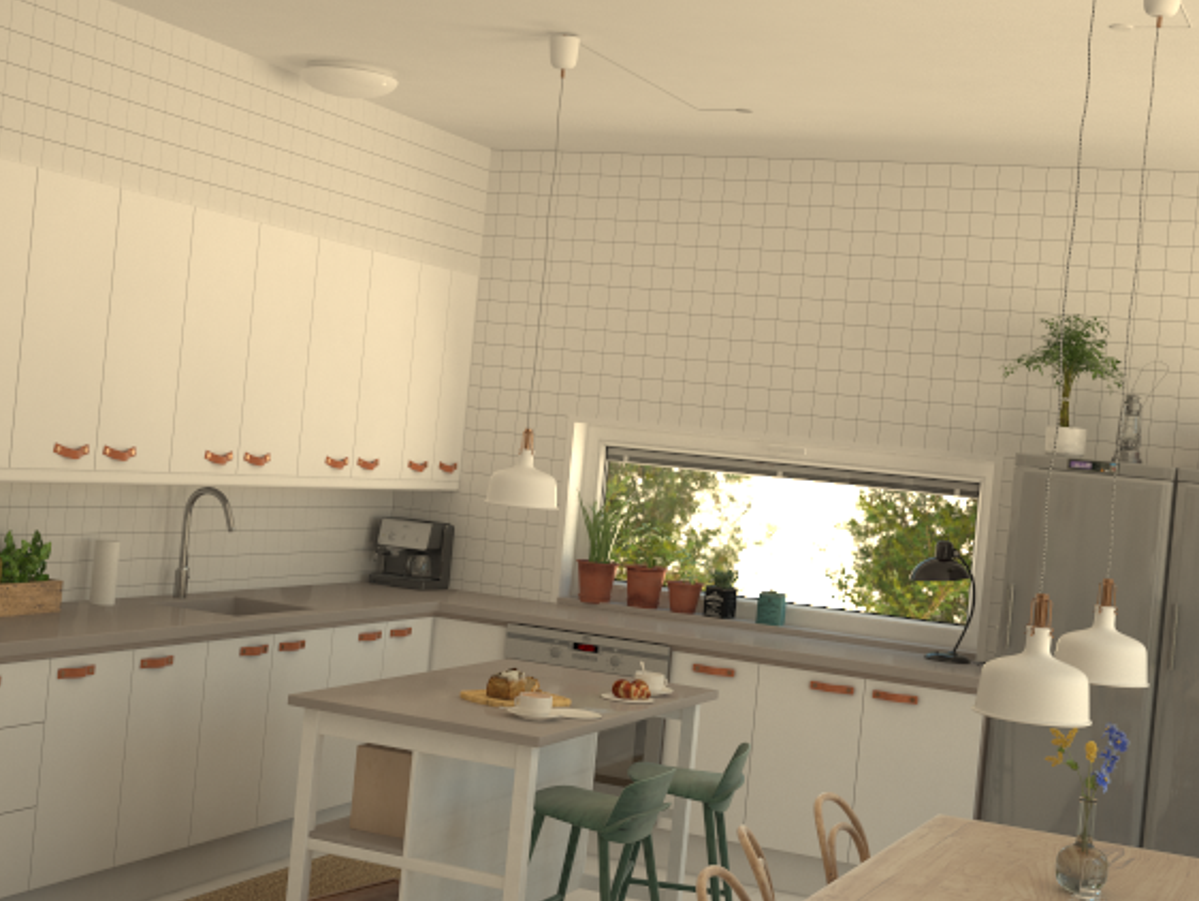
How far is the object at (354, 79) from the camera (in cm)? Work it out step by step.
Opposite edges: (299, 73), (397, 86)
True size ≈ 35.2 cm
Size in the image = √((397 − 299)² + (86 − 73)²) = 99 px
Focal length ≈ 1890 px
Depth = focal length × true size ÷ size in the image = 1890 × 35.2 ÷ 99 = 672.0 cm
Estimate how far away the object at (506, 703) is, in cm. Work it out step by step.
Opposite edges: (459, 696), (572, 703)
True size ≈ 33.7 cm
Size in the image = √((572 − 459)² + (703 − 696)²) = 113 px
Depth = focal length × true size ÷ size in the image = 1890 × 33.7 ÷ 113 = 563.7 cm
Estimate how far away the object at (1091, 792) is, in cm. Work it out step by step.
Opposite edges: (1107, 725), (1082, 894)
True size ≈ 38.6 cm
Size in the image = √((1107 − 1082)² + (894 − 725)²) = 171 px
Depth = focal length × true size ÷ size in the image = 1890 × 38.6 ÷ 171 = 426.6 cm
